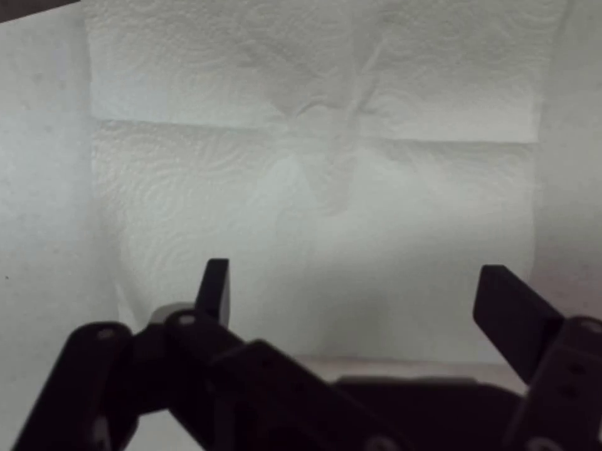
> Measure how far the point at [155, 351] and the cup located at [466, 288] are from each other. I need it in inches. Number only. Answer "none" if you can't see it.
none
